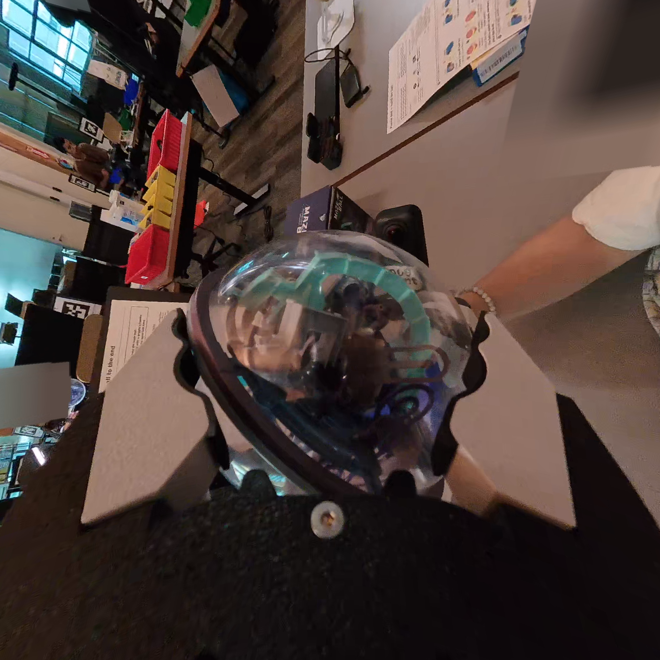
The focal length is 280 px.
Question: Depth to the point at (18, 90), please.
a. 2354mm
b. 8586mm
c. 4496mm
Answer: c

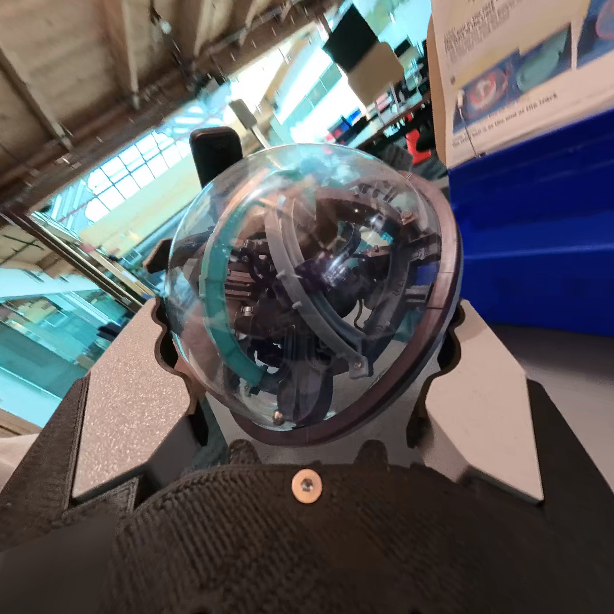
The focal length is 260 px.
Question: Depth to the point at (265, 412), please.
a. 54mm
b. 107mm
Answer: b

